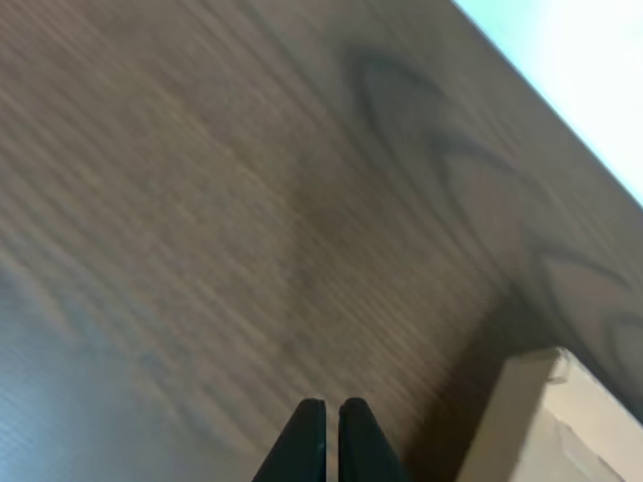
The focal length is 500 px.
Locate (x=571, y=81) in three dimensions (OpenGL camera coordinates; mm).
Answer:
(192, 122, -377)

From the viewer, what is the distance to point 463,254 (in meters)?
0.357

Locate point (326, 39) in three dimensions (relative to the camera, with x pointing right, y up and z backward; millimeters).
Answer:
(4, 138, -342)

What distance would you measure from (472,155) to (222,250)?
7.78 inches

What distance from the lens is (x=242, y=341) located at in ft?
0.981

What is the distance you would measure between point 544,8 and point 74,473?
1.367 ft

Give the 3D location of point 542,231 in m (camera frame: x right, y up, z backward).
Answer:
(0.172, 0.007, -0.383)

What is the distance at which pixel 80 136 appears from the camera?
0.283 metres

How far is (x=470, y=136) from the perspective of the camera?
371 mm

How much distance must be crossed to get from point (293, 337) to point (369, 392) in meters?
0.063

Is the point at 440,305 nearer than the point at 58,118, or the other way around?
the point at 58,118

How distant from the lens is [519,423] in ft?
0.792

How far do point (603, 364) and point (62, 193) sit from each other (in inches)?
15.96

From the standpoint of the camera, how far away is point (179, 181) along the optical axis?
299 mm

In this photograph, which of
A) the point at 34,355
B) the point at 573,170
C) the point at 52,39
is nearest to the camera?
the point at 34,355

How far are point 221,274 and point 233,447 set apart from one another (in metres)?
0.102

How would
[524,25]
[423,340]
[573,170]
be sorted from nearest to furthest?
[423,340], [524,25], [573,170]

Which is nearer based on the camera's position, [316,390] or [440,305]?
[316,390]

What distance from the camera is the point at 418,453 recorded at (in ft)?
1.073

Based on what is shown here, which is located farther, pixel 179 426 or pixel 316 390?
pixel 316 390

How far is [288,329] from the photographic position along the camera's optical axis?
12.15 inches

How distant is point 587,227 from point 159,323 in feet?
1.094

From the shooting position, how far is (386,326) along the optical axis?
33.0 cm
